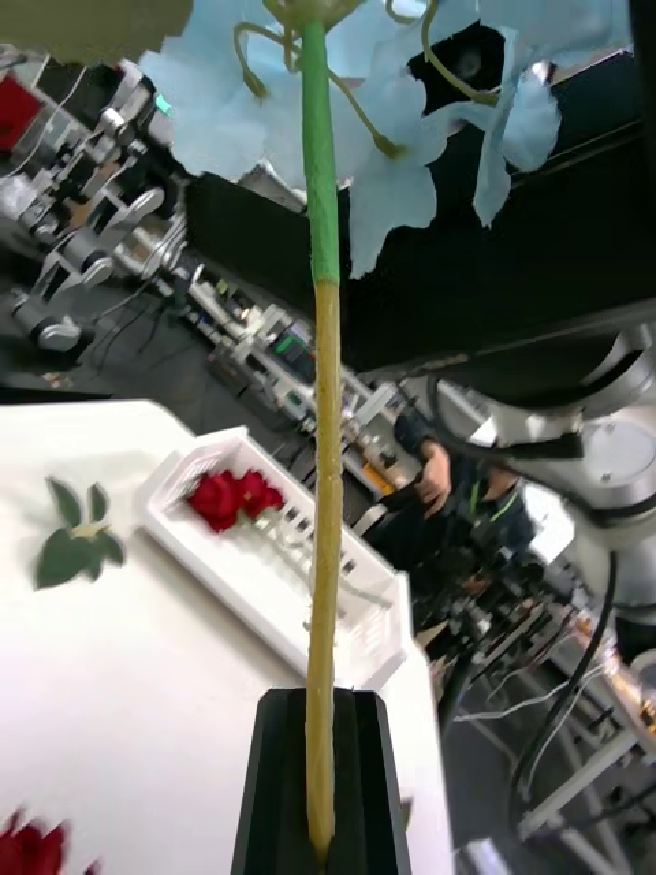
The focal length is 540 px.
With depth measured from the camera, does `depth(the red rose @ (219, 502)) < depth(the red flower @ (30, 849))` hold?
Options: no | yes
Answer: no
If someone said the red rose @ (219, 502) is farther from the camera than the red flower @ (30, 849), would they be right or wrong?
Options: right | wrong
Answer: right
